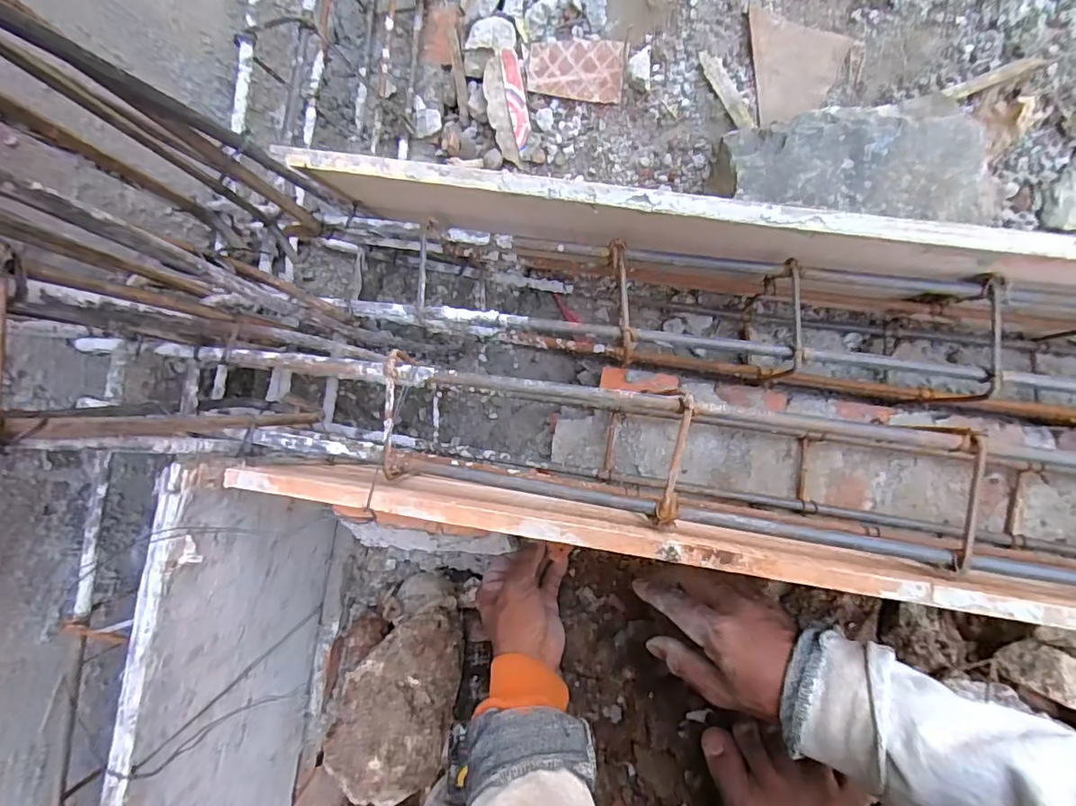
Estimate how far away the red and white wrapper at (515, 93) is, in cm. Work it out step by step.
Edge pixels: (507, 47), (524, 148)
Physical size: about 12.4 cm
Size in the image = sqrt((524 - 507)^2 + (148 - 47)^2) = 102 px
Focal length: about 540 px
Depth = focal length * physical size / size in the image = 540 * 12.4 / 102 = 65.6 cm
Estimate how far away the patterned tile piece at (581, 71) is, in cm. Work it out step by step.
Edge pixels: (525, 65), (624, 73)
Physical size: about 11.8 cm
Size in the image = sqrt((624 - 525)^2 + (73 - 65)^2) = 99 px
Depth = focal length * physical size / size in the image = 540 * 11.8 / 99 = 64.4 cm
